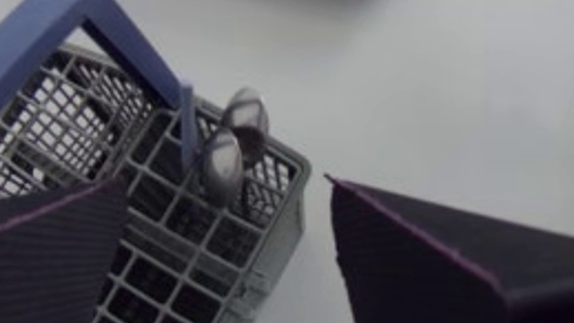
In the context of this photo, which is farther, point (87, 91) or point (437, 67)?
point (437, 67)

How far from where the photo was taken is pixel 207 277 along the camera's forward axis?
19.5 cm

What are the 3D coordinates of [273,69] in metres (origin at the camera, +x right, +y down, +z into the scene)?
(-0.009, -0.065, 0.352)

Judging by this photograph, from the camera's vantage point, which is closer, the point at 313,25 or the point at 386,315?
the point at 386,315

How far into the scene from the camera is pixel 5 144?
0.214 m

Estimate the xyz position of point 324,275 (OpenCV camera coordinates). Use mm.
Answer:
(23, 71, 304)

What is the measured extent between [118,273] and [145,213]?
0.090 feet

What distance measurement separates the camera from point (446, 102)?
1.104 ft

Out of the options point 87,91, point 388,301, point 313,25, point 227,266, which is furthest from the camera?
point 313,25

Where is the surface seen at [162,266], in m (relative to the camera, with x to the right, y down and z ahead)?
(-0.047, 0.042, 0.189)

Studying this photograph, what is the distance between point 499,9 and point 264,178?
0.264 m

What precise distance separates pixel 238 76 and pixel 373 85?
0.096 m

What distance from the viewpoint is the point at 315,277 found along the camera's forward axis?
0.998ft

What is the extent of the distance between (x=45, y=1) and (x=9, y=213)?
85mm

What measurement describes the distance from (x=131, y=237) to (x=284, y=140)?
15.7 cm

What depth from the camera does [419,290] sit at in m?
0.069

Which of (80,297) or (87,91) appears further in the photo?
(87,91)

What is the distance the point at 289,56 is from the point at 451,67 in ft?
0.388

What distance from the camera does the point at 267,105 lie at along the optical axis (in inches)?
13.51

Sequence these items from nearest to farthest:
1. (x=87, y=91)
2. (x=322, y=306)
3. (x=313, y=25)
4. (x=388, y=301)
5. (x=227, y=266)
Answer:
(x=388, y=301), (x=227, y=266), (x=87, y=91), (x=322, y=306), (x=313, y=25)

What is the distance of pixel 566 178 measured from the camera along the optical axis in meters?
0.313

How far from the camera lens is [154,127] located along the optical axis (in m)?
0.211

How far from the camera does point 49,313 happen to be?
0.245ft
